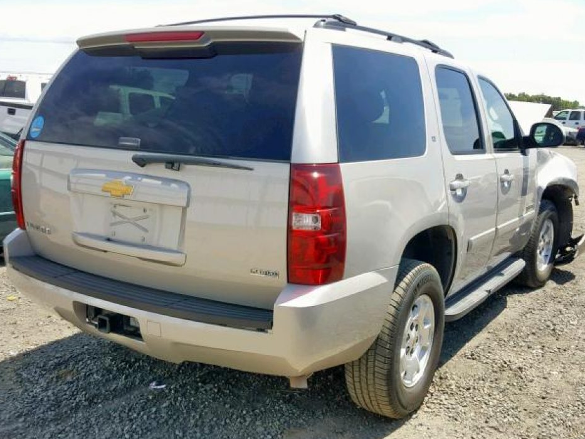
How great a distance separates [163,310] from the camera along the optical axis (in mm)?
2704

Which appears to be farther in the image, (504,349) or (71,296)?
(504,349)

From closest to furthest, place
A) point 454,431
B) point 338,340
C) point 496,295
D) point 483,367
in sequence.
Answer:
point 338,340 → point 454,431 → point 483,367 → point 496,295

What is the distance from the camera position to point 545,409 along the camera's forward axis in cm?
351

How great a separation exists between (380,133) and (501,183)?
1677 mm

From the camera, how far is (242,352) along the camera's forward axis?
2.62 metres

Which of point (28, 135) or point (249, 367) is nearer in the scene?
point (249, 367)

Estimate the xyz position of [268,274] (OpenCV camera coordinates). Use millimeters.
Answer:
(-105, 236, 2594)

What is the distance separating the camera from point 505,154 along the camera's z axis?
450 cm

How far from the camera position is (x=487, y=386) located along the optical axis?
3.74 meters

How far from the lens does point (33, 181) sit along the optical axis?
3199 millimetres

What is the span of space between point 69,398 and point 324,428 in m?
1.44

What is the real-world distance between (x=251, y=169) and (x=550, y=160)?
3.96m

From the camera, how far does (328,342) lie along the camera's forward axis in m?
2.63

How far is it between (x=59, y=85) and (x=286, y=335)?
197cm

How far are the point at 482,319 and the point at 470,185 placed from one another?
5.25 ft

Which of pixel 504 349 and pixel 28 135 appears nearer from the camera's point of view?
pixel 28 135

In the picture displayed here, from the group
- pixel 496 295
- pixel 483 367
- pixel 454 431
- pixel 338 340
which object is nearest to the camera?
pixel 338 340

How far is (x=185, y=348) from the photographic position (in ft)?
8.92

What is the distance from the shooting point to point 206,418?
3248mm

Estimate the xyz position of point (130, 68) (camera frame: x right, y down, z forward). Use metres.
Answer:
(-0.84, -0.78, 3.10)

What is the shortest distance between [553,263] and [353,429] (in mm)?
3769

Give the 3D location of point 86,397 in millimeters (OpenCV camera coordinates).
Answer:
(-1167, 1009, 3408)
